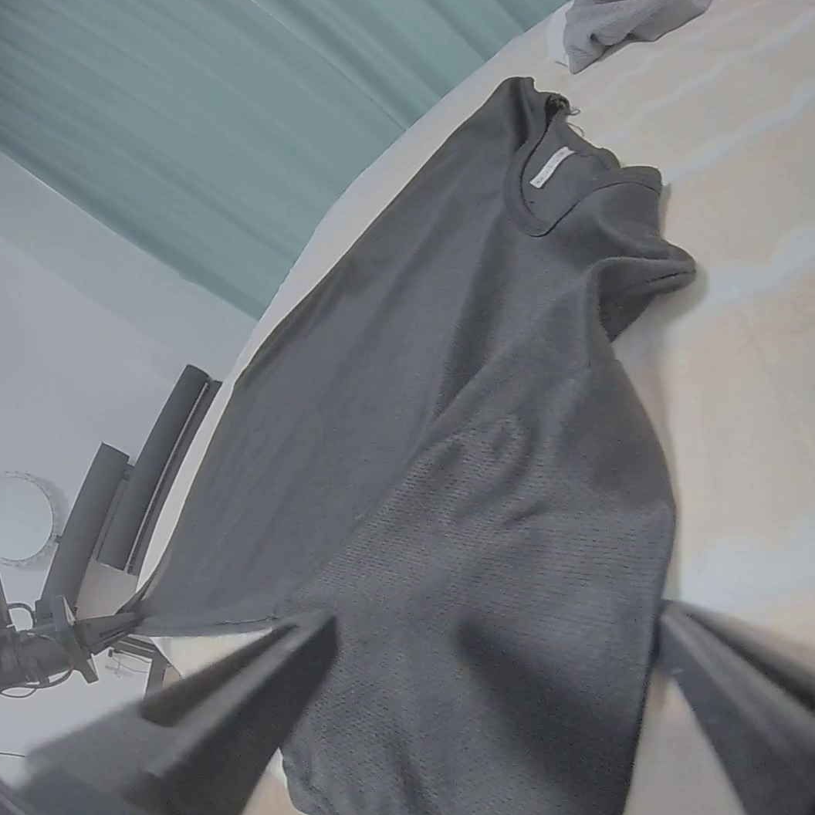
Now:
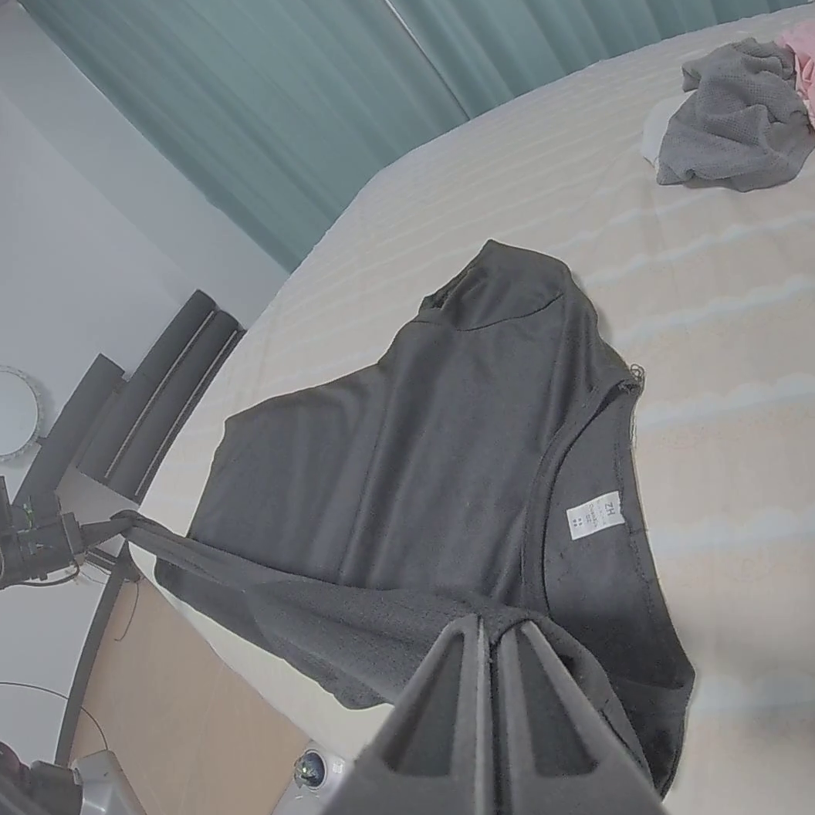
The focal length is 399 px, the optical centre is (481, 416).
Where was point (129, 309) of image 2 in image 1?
[123, 395]
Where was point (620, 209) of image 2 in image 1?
hidden
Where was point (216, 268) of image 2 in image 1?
[201, 338]
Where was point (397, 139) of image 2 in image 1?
[347, 172]
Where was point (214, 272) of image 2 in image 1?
[200, 342]
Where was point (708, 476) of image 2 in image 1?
[693, 232]
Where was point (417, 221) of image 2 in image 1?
[360, 215]
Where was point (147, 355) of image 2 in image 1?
[148, 436]
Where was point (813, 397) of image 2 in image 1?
[791, 118]
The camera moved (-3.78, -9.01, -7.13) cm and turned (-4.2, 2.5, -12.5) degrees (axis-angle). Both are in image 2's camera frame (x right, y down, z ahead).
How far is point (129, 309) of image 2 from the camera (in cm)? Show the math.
Same point in image 1: (123, 395)
Lens distortion: too large to triangulate
Estimated depth: about 169.6 cm
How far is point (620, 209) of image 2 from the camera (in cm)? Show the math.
Same point in image 1: hidden, so can't triangulate
Estimated depth: about 36.9 cm
